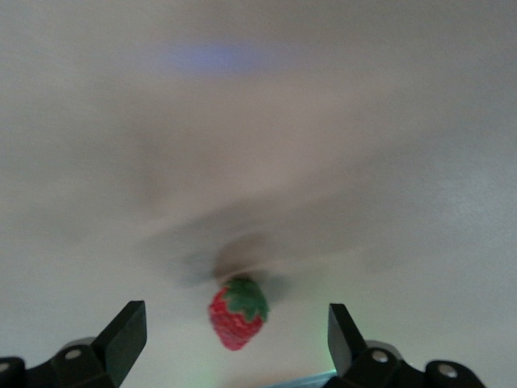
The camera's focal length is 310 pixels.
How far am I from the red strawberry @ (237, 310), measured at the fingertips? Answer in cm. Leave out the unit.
0.3

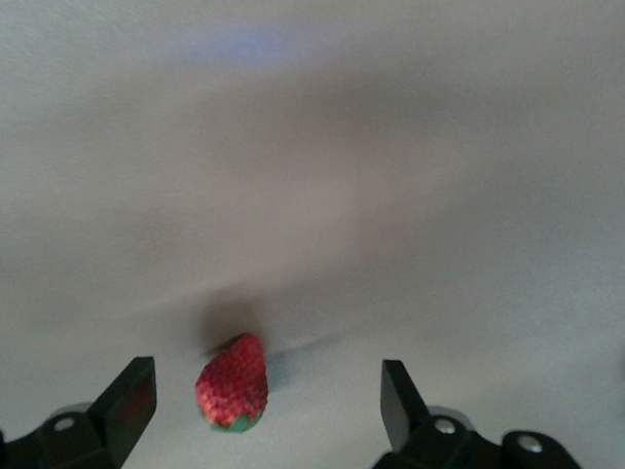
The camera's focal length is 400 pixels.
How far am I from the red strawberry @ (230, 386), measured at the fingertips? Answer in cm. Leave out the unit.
1.9

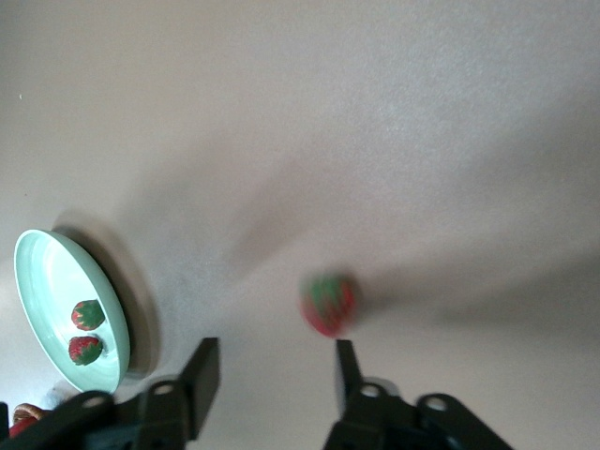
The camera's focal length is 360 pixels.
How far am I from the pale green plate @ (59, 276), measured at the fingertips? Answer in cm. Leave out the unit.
36.0

